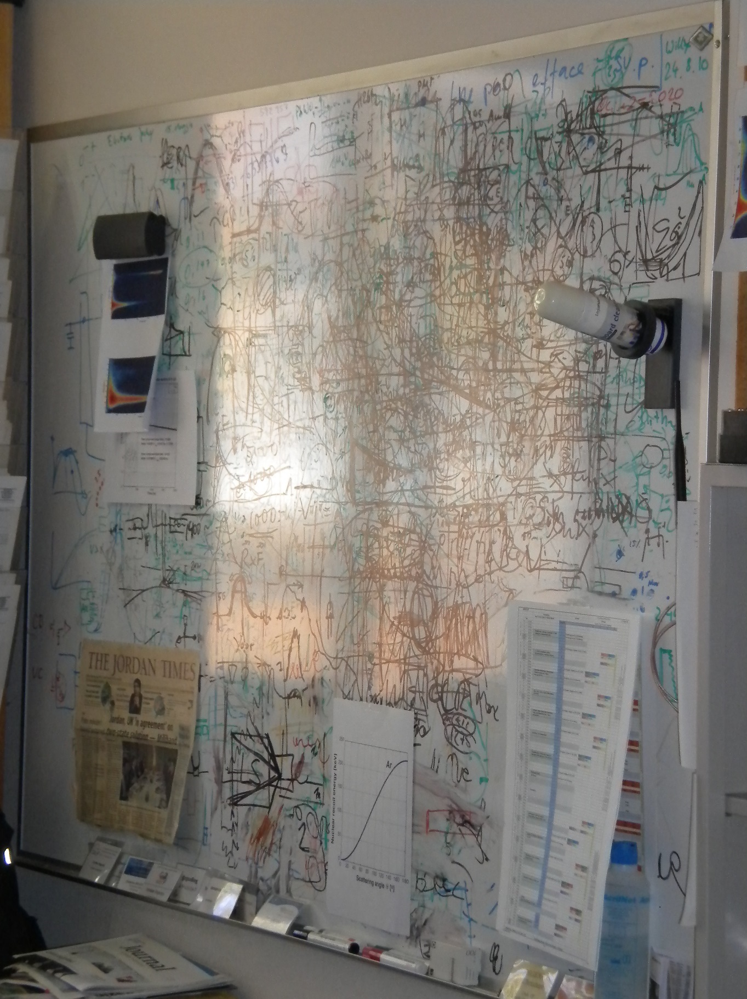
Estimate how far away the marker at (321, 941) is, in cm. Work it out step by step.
Edge pixels: (293, 929), (360, 949)
Real span across the view ≈ 9.8 cm
Span in the image = √((360 − 293)² + (949 − 929)²) = 70 px
Focal length ≈ 2760 px
Depth = focal length × real span / span in the image = 2760 × 9.8 / 70 = 386.4 cm
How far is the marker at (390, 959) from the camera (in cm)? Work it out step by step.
Edge pixels: (361, 949), (428, 969)
Real span across the view ≈ 9.5 cm
Span in the image = √((428 − 361)² + (969 − 949)²) = 70 px
Depth = focal length × real span / span in the image = 2760 × 9.5 / 70 = 374.6 cm
